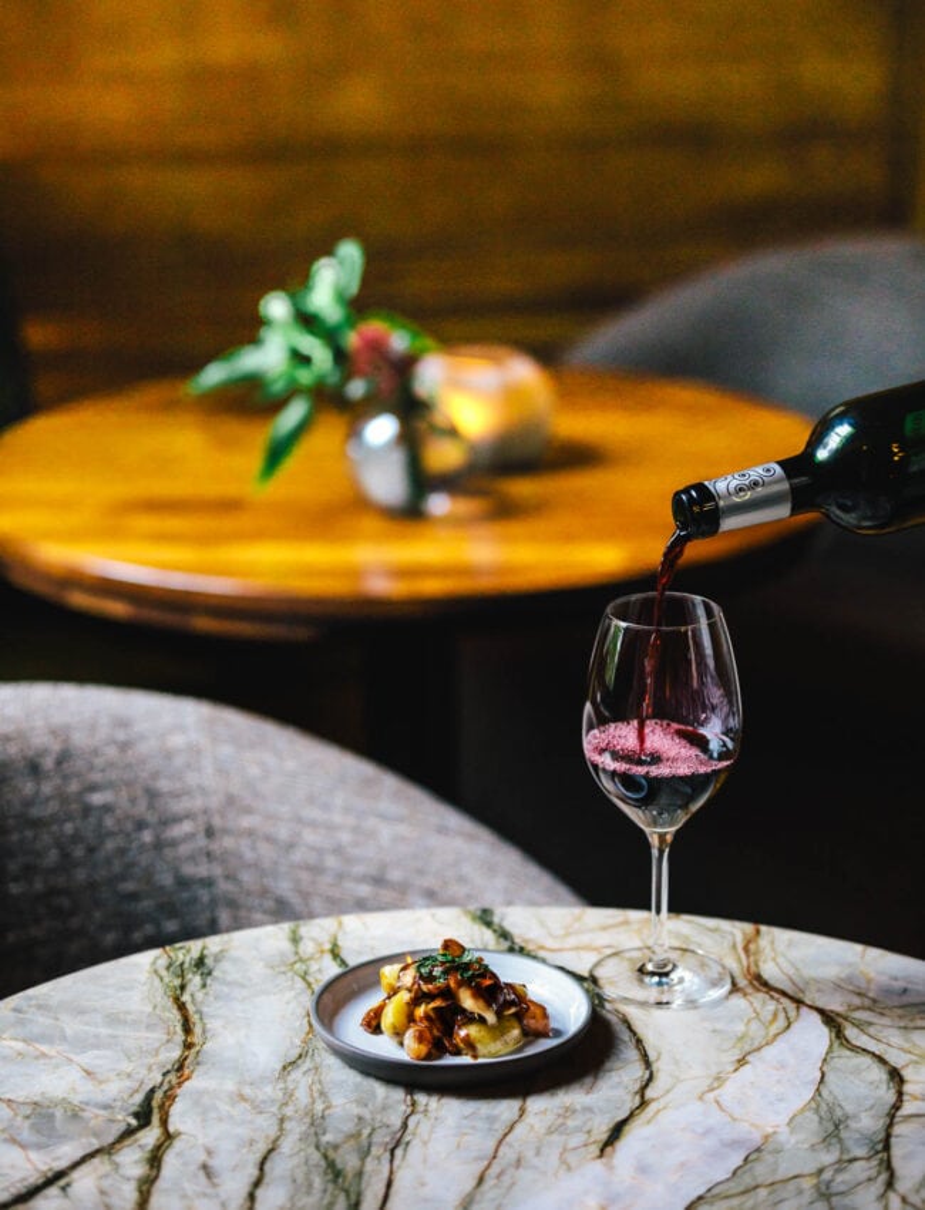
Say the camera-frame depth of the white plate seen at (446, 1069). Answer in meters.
1.192 m
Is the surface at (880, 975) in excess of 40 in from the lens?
yes
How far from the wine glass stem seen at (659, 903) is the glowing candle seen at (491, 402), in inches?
36.6 in
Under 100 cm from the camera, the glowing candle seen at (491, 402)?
no
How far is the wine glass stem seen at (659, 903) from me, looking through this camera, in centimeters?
131.1 cm
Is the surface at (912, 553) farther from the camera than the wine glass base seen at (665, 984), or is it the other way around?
the surface at (912, 553)
